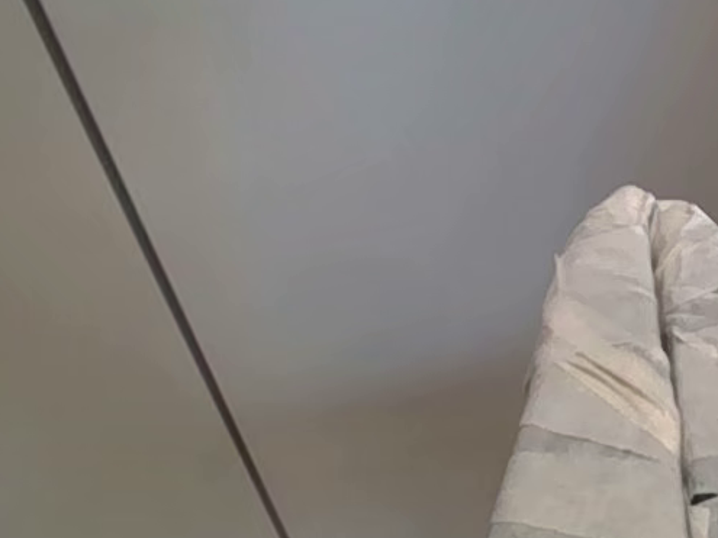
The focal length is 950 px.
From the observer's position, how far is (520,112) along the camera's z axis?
0.392 meters

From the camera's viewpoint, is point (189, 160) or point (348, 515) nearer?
point (189, 160)

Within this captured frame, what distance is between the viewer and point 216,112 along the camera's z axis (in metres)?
0.369

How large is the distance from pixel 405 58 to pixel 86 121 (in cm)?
11.6

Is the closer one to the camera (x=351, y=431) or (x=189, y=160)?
(x=189, y=160)

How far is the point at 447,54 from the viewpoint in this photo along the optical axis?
36.7 cm

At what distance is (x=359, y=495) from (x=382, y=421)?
7.0cm

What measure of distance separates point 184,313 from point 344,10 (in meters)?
0.160

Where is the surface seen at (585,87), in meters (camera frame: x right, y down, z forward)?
(0.095, -0.077, 0.390)

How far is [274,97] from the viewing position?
0.369 meters

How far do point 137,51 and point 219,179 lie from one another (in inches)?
2.46

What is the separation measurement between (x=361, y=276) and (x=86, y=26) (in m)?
0.162

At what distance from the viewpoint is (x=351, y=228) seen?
1.382 feet

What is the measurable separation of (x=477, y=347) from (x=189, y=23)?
0.752ft

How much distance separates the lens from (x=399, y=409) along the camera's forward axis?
1.701 ft

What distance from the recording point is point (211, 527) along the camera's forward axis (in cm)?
55.8

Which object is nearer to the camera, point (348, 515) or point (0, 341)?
point (0, 341)

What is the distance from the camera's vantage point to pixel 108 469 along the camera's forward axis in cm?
50.0

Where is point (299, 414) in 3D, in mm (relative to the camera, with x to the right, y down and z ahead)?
(-28, 75, 505)

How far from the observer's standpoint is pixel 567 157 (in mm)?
414

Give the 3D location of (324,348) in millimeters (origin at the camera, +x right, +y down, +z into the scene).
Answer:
(-15, 39, 473)
